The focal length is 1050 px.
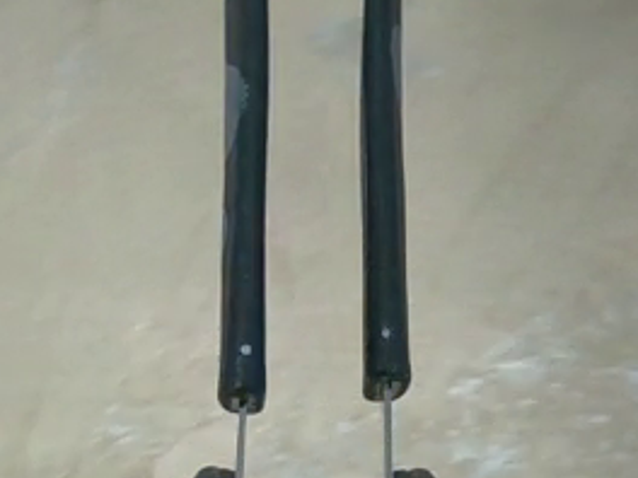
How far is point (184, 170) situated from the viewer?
29.8 cm

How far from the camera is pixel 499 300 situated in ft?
1.041

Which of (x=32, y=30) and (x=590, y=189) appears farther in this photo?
(x=590, y=189)

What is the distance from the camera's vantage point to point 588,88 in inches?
11.98

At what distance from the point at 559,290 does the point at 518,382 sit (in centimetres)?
3.2

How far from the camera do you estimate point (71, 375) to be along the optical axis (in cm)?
30.9

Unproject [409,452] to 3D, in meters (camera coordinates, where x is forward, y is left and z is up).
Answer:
(0.325, -0.029, -0.067)

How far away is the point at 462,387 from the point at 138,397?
0.099m

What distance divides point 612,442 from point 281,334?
0.376ft

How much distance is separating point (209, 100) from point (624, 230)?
0.128 meters

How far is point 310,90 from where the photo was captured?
29.7 centimetres

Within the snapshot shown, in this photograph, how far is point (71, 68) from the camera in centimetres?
28.9

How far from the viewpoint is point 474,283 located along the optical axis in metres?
0.315

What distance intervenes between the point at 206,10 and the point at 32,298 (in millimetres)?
94

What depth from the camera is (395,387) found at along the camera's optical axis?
0.137m

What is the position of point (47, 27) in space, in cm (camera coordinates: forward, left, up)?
(28.6, 7.1, 5.5)

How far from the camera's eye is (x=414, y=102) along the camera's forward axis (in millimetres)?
300

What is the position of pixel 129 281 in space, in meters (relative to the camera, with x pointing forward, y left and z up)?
(0.304, 0.055, -0.013)

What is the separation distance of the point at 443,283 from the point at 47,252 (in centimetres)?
11.5
